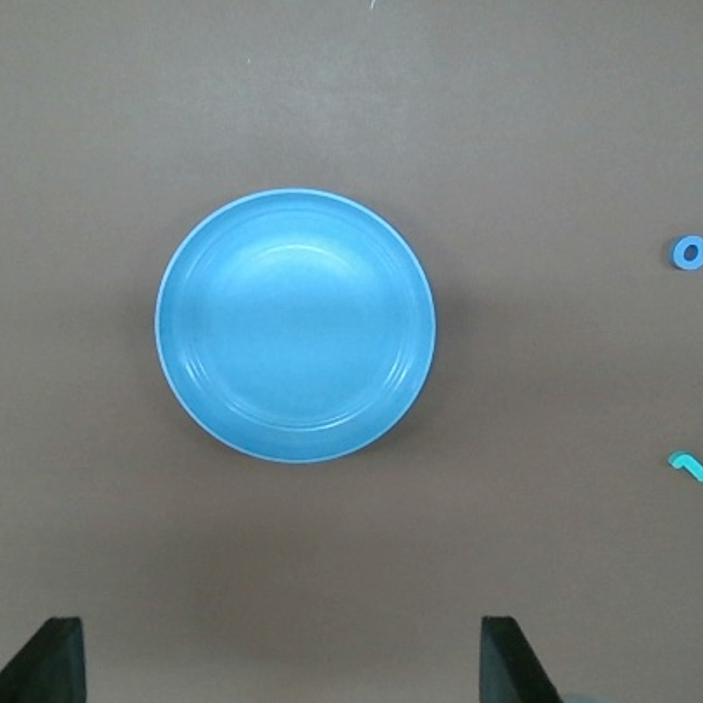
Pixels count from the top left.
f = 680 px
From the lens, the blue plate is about fifty centimetres away.
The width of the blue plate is twenty centimetres.
